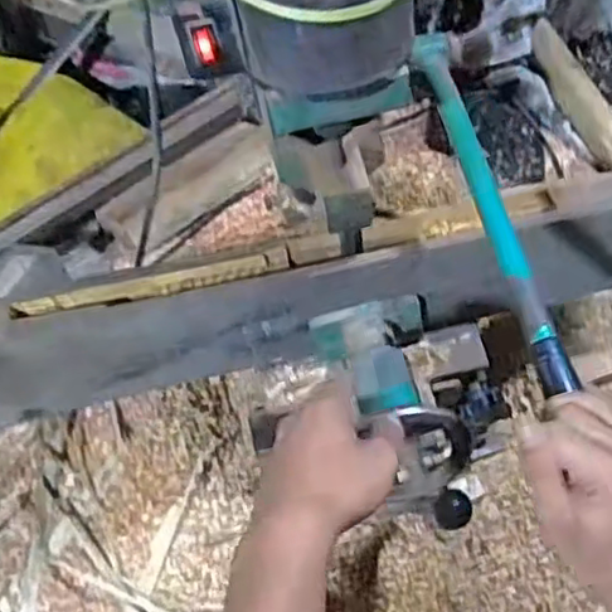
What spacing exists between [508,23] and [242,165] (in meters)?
0.410

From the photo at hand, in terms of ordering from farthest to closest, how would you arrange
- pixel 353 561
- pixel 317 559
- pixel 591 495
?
pixel 353 561, pixel 591 495, pixel 317 559

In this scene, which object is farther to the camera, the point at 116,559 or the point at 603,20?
the point at 603,20

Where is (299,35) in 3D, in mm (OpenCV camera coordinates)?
(-3, -162, 494)

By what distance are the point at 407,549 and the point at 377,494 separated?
433 mm

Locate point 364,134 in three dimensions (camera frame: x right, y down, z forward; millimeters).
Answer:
(50, -144, 683)

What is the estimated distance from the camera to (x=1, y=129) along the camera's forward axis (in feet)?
3.959

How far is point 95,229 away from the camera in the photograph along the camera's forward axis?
117.0cm

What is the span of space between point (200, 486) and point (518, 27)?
0.715 m

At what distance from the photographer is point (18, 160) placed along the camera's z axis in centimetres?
116.2

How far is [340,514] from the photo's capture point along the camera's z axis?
1.328ft

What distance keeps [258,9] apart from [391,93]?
0.358ft

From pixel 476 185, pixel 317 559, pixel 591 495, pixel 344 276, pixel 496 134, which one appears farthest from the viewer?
pixel 496 134

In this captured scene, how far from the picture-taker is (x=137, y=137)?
1212mm

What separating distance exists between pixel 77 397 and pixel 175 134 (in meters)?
0.469

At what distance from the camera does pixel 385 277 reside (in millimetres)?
736

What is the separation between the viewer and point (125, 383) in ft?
2.594

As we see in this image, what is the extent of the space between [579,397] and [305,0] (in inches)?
11.36

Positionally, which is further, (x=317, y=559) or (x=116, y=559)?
(x=116, y=559)

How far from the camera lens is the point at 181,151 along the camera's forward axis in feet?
3.704

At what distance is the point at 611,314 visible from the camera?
0.911 m

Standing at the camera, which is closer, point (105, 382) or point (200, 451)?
point (105, 382)

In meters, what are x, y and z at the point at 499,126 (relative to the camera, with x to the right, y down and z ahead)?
(0.265, -0.245, 1.096)
